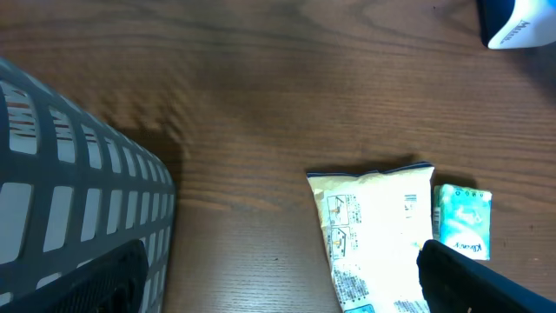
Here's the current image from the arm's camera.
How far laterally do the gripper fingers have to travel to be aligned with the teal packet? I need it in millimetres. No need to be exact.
194 right

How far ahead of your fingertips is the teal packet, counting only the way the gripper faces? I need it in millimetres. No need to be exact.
175

